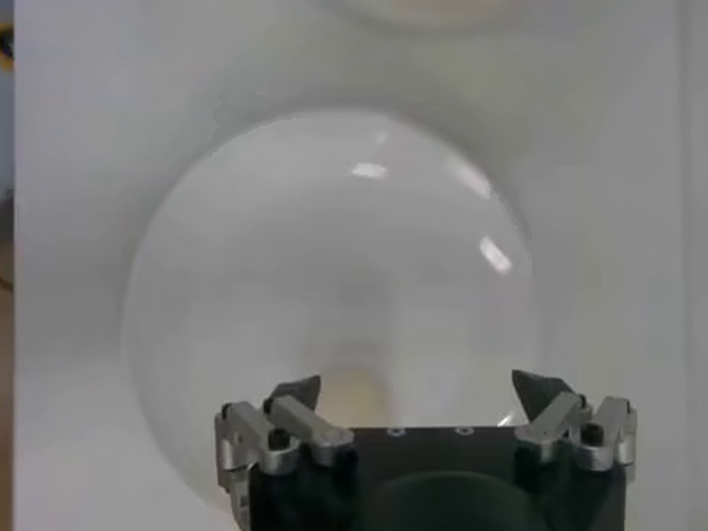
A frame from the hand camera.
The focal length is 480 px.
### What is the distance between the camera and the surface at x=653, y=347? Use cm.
Close to 44.8 cm.

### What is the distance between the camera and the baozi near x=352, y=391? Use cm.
Close to 37.1 cm.

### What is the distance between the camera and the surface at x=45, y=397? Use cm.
Close to 32.7 cm.

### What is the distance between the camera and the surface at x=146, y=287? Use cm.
Close to 32.5 cm.

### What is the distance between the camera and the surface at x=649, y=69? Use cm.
Close to 46.0 cm.

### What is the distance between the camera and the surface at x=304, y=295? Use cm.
Close to 36.4 cm.

